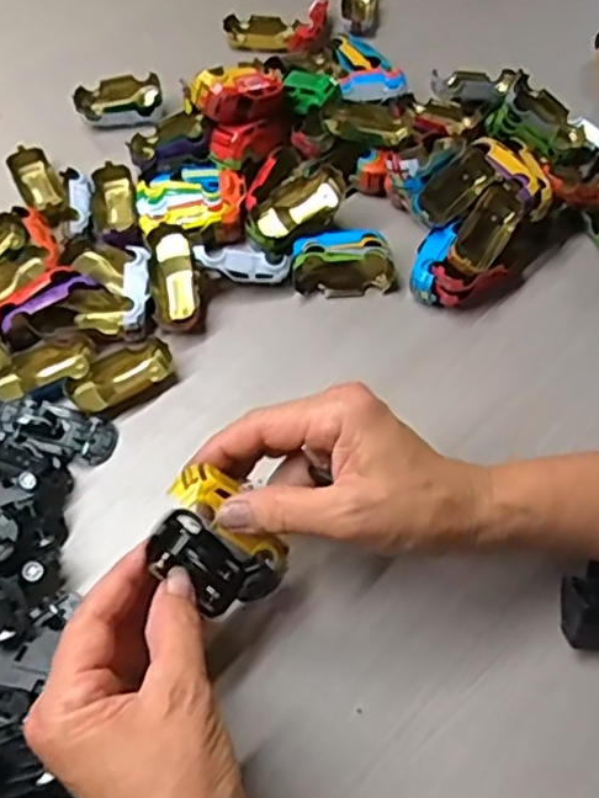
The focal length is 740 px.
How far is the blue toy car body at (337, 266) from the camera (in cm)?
49.5
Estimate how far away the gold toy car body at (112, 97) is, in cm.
57.3
